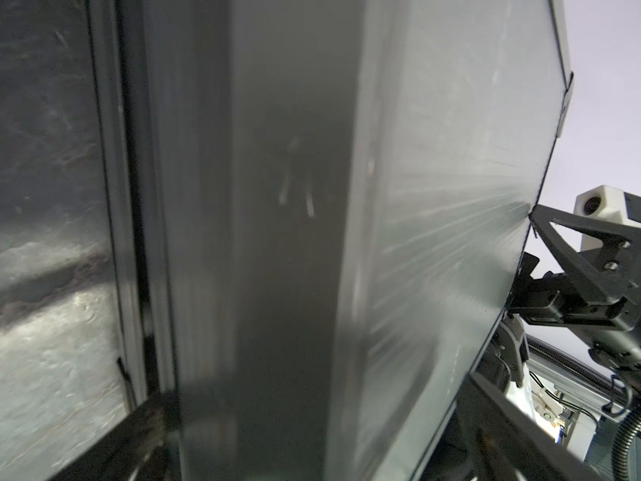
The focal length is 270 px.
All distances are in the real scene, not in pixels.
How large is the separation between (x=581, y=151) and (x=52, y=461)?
666 millimetres

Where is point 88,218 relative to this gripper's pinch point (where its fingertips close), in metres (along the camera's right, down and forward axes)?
(-0.089, -0.057, 0.007)

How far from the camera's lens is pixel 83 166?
97mm

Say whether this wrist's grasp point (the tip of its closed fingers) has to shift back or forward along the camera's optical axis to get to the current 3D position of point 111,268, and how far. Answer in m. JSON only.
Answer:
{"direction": "forward", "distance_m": 0.018}

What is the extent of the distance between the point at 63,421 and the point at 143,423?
0.281 feet

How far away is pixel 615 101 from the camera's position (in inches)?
15.29

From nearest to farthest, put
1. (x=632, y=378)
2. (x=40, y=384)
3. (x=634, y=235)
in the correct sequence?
(x=40, y=384)
(x=634, y=235)
(x=632, y=378)

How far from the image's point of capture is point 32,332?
0.334 ft

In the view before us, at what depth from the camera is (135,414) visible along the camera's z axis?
7.3 centimetres

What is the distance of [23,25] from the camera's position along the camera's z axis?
7.8 cm

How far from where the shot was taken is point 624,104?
0.384 m

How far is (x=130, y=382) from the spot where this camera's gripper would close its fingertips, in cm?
10.3

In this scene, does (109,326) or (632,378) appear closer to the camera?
(109,326)

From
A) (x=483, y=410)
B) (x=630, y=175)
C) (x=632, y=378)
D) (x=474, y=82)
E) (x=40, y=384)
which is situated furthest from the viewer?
(x=630, y=175)

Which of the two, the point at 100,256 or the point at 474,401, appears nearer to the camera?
the point at 474,401

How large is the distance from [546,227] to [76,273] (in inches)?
10.98

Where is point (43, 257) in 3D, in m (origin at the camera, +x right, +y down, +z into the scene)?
(-0.100, 0.006, 0.097)

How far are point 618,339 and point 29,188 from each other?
346mm

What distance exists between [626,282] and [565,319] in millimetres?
63

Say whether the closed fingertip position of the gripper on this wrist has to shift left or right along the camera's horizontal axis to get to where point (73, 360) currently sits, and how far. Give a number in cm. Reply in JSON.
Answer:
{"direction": "left", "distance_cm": 10.4}

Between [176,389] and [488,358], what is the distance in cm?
29.9

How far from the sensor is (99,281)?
11.2cm

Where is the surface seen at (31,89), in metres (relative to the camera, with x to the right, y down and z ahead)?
(-0.089, -0.044, 0.083)

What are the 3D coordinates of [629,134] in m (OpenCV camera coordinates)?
(0.455, -0.147, 0.394)

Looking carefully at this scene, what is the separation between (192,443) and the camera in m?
0.075

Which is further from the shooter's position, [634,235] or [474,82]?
[634,235]

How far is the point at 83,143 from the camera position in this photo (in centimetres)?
9.5
